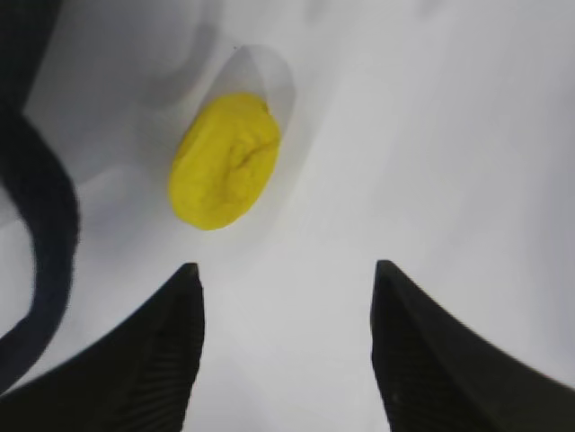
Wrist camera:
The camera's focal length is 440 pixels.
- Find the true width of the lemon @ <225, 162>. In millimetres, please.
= 47
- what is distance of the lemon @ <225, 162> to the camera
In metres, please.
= 0.22
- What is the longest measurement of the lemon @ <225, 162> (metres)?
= 0.08
